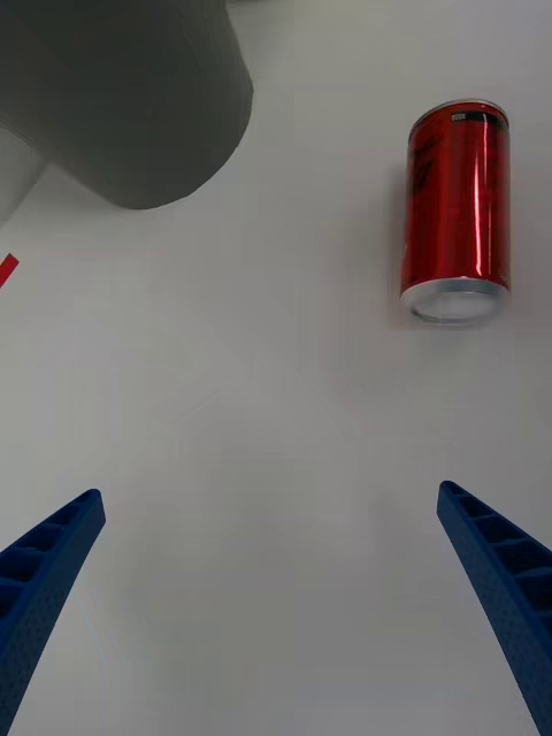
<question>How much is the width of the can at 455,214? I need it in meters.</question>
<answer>0.049</answer>
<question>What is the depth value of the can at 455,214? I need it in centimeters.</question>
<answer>21.3</answer>
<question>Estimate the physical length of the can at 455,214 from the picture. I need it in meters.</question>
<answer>0.112</answer>
